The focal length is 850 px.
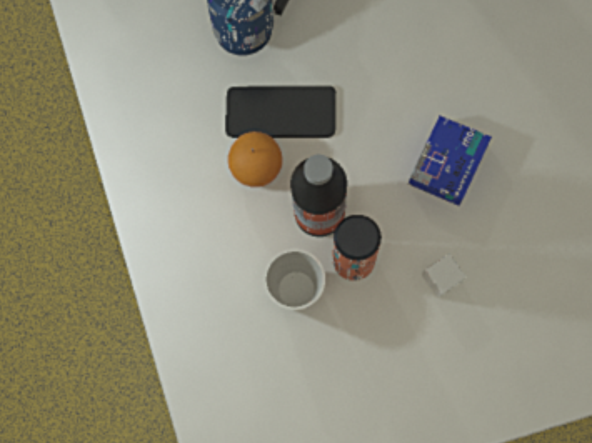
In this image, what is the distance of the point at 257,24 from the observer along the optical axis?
1.047 metres

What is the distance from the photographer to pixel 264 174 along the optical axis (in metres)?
1.059

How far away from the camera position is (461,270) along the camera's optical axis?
1036 mm

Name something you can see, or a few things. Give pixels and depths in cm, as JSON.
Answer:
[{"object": "box", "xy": [449, 160], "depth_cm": 107.7}, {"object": "can", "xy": [356, 247], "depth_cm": 94.8}, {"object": "jar", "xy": [240, 7], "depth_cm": 102.1}, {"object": "phone", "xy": [280, 112], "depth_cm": 112.4}]

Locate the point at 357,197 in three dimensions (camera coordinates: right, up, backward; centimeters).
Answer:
(7.8, 3.0, -110.1)

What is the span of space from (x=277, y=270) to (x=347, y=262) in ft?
0.357

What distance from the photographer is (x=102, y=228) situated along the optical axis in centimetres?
203.0

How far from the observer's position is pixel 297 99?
112.8 cm

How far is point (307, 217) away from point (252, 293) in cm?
13.9

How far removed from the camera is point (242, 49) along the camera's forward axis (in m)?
1.085

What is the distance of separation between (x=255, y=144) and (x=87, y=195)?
109.7 centimetres

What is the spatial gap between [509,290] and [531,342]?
0.223ft

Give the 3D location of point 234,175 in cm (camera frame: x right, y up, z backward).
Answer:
(-7.8, 5.8, -107.4)

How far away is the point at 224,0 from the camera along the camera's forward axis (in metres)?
1.025

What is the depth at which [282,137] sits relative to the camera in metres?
1.121
